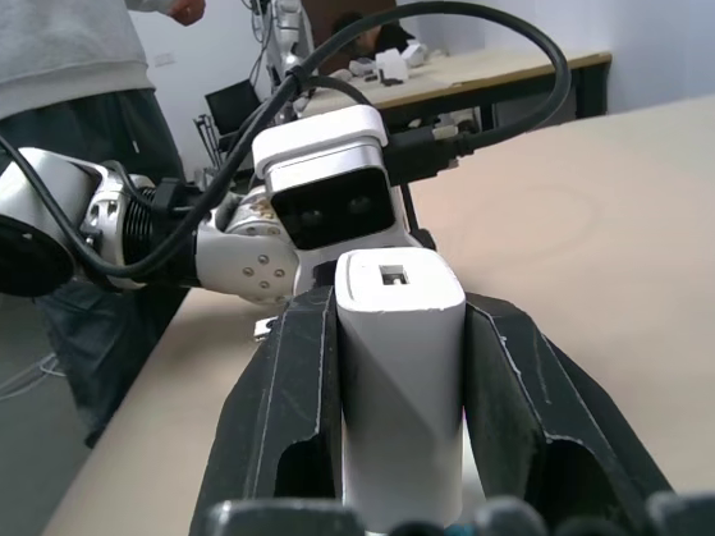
Q1. Depth to pixel (x=317, y=392), please. A rough figure will do.
A1. 64 mm

Q2. How far from the camera would you say pixel (x=127, y=179) is? A rough figure will do.
A2. 286 mm

Q3. What's the front-to-back distance from pixel (x=328, y=357) to pixel (x=555, y=248), relative to the camera? A rough figure will do.
A3. 280 mm

Q4. 200 mm: is pixel (x=68, y=172) farther than that from the camera? Reply YES or NO.
A4. YES

Q5. So is pixel (x=85, y=224) further from the camera than 400 mm, would you say? Reply YES or NO.
A5. NO

Q6. How far does the camera sit from pixel (x=404, y=165)? A rough figure will do.
A6. 191 mm

